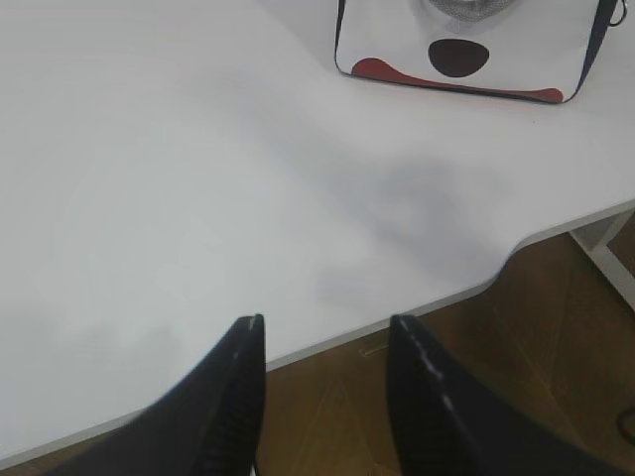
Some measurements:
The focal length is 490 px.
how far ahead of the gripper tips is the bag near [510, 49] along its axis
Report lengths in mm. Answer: About 363 mm.
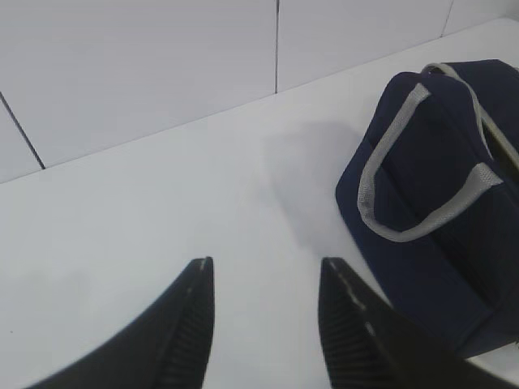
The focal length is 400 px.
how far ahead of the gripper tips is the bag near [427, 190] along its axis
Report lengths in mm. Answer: About 230 mm.
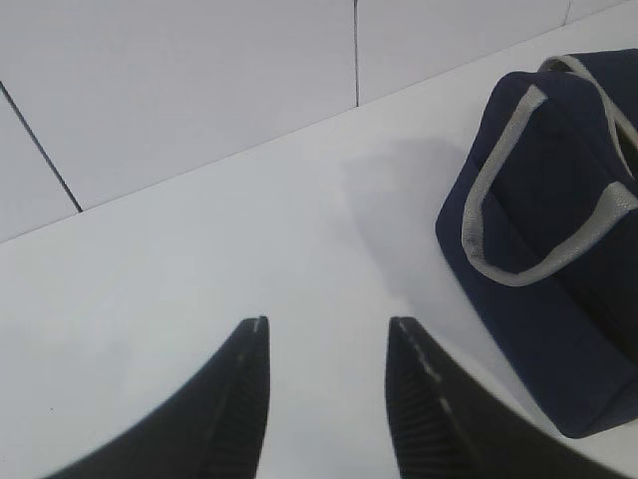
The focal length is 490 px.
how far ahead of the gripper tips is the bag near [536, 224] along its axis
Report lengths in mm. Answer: About 240 mm.
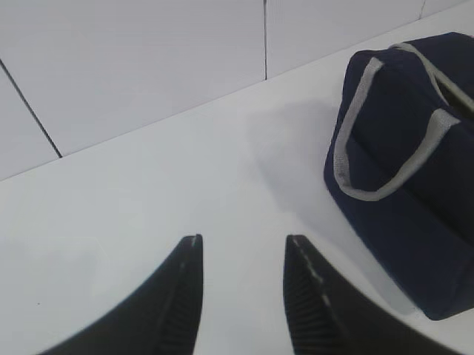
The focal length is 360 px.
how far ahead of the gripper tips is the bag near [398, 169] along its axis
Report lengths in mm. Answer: About 226 mm.
